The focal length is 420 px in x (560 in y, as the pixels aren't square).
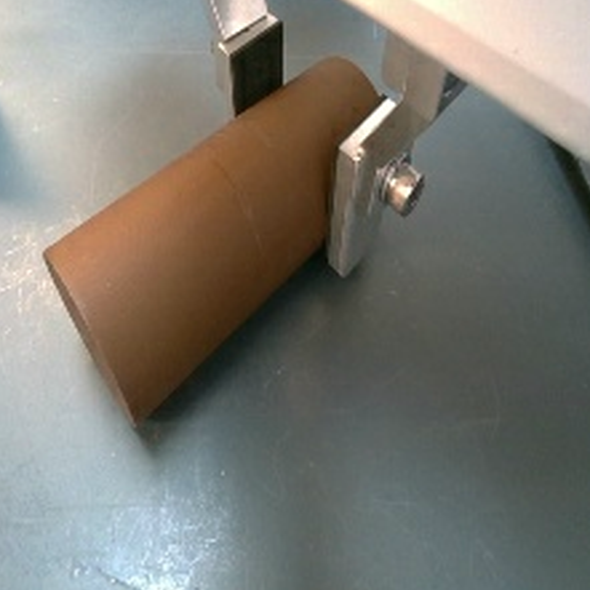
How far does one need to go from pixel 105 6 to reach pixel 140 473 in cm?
18.3

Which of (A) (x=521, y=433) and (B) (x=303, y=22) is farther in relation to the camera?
(B) (x=303, y=22)

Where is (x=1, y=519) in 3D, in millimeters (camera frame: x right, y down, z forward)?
(-74, 42, 103)

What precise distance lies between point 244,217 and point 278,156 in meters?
0.018

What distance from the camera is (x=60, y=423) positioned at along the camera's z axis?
0.115m

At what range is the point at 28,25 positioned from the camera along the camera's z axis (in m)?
0.192

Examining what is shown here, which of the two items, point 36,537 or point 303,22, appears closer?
point 36,537

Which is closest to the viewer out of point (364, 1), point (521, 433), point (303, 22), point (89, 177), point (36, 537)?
point (364, 1)

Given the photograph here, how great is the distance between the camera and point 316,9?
22.4 cm

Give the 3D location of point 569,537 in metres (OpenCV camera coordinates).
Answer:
(0.075, 0.050, 0.117)

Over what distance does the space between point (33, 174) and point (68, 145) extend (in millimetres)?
16

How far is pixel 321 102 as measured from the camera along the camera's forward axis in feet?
0.410

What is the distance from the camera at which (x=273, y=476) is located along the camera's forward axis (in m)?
0.115

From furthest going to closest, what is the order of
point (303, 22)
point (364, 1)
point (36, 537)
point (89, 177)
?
point (303, 22), point (89, 177), point (36, 537), point (364, 1)

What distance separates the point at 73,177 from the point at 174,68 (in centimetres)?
6.4

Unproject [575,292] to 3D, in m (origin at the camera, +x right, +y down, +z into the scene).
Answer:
(0.103, -0.001, 0.155)

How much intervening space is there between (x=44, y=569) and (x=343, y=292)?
0.103m

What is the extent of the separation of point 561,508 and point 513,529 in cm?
1.6

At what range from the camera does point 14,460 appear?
109 millimetres

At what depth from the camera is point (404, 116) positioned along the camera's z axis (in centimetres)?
10.9

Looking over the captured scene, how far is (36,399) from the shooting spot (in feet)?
0.382

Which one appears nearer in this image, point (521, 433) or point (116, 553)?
point (116, 553)

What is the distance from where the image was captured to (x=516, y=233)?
0.541 feet
